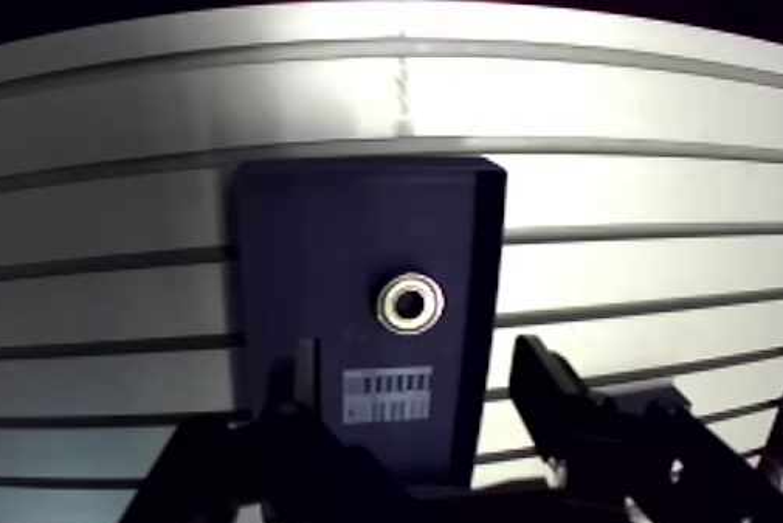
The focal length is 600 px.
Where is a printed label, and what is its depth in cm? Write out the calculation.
Pixel: (389, 394)
Edges: (344, 397), (430, 394)
Size in the image = sqrt((430 - 344)^2 + (397 - 394)^2) = 86 px
Actual size: about 5.0 cm
Distance = focal length * actual size / size in the image = 600 * 5.0 / 86 = 34.9 cm
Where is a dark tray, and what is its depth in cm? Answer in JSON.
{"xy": [295, 249], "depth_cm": 29.8}
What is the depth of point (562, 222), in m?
0.305
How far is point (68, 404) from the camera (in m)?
0.335
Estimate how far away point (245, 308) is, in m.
0.290
